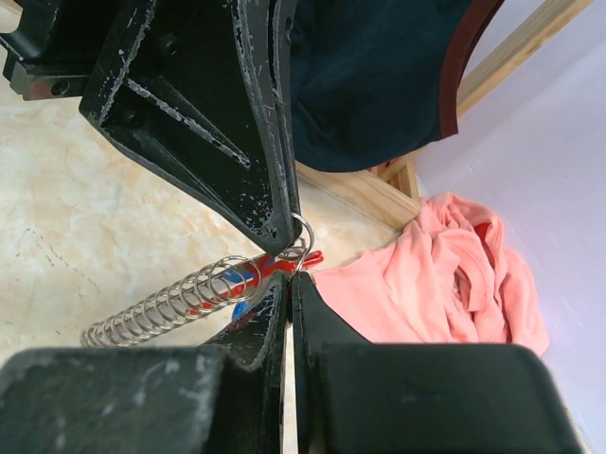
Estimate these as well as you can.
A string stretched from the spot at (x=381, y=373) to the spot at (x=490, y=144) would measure 635 millimeters.
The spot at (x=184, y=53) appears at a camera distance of 121 millimeters.
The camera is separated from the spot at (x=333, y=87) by 391 millimeters.
